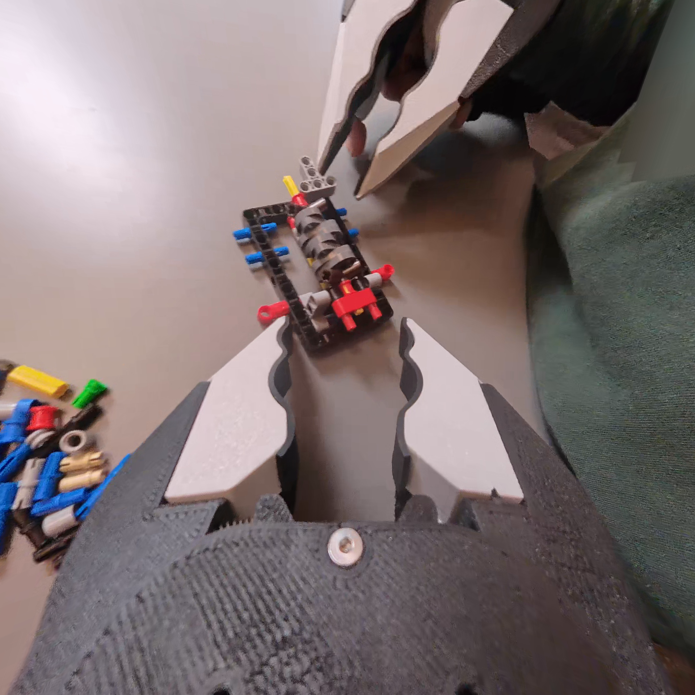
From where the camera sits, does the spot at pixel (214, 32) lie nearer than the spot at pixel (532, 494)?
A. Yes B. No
B
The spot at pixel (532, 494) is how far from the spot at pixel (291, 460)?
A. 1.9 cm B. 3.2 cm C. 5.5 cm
C
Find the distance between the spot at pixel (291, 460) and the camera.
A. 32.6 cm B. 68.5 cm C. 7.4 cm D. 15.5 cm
C
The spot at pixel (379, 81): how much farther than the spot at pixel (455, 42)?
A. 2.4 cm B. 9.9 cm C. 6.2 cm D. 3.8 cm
D
